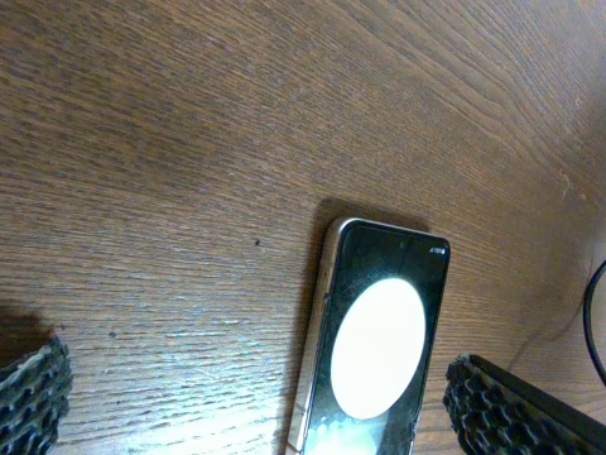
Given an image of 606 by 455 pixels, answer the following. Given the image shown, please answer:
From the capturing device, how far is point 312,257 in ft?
0.476

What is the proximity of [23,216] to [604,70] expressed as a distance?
37.6 centimetres

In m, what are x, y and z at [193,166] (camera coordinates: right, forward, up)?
(-0.030, 0.112, 0.017)

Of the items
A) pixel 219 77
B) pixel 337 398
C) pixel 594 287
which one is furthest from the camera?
pixel 594 287

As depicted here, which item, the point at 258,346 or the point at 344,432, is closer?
the point at 258,346

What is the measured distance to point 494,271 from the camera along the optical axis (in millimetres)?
236

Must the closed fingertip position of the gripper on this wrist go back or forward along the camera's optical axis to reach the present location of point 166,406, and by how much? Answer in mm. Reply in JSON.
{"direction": "forward", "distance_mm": 19}

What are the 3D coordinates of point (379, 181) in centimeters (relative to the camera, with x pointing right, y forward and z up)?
(2.9, 16.4, 1.8)

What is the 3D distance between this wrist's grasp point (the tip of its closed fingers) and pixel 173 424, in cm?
4.2

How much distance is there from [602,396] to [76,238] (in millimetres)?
485

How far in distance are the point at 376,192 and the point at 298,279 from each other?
0.049 meters

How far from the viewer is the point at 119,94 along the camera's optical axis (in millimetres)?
97

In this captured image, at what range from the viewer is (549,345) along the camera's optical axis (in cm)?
30.6

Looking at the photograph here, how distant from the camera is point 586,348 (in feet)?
1.182

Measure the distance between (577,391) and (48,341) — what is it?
0.407m

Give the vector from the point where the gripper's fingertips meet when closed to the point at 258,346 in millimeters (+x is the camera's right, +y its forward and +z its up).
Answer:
(-5, 39, -5)

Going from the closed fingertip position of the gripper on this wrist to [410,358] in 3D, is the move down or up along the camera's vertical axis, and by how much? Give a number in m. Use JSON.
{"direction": "down", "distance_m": 0.021}

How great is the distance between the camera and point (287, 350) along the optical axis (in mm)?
142

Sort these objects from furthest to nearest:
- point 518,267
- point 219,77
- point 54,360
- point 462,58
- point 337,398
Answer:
point 518,267 → point 462,58 → point 337,398 → point 219,77 → point 54,360

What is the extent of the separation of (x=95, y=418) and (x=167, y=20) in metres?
0.105

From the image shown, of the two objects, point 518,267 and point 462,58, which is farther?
point 518,267

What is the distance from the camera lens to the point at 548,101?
259mm

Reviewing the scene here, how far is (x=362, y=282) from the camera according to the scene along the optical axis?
0.497ft

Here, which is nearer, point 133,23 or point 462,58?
point 133,23

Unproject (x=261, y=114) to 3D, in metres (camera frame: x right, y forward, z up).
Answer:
(-0.013, 0.125, 0.035)

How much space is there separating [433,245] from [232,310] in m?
0.093

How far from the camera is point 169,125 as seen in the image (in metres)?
0.106
